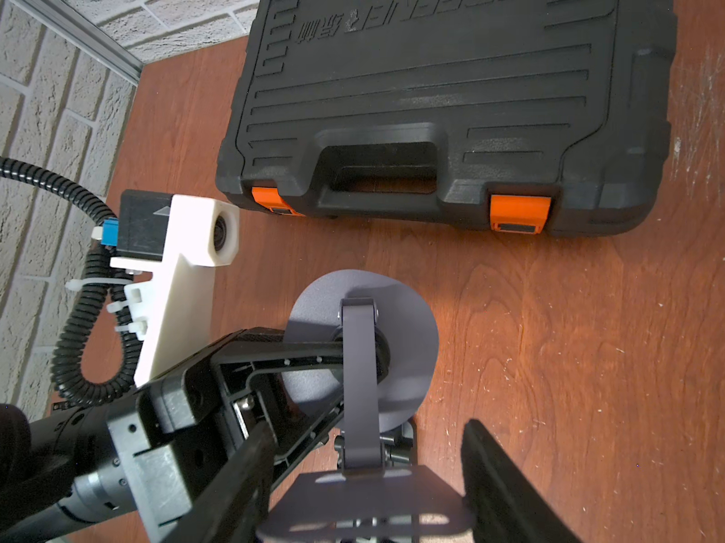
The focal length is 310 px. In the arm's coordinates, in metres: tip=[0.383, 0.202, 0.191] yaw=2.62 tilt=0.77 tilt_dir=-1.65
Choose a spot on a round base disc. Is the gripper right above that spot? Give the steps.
Round base disc: pixel (407, 394)
Spot straight below the gripper: (425, 399)
Gap right in the picture ≈ -0.008 m
Gap up in the picture ≈ 0.002 m
Picture right, in the arm's axes = (cos(yaw), sin(yaw)) = (cos(2.62), sin(2.62)) = (-0.867, 0.498)
Picture up, in the arm's axes = (-sin(yaw), cos(yaw)) = (-0.498, -0.867)
Move = gap right * picture right + gap up * picture up = -0.008 * (-0.867, 0.498) + 0.002 * (-0.498, -0.867) = (0.006, -0.006) m
Target = tip + move = (0.383, 0.202) + (0.006, -0.006) = (0.389, 0.196) m
Distance to move = sqrt(0.006^2 + (-0.006)^2) = 0.008 m
Lined up (within 0.02 m)? 0.008 < 0.02, so yes
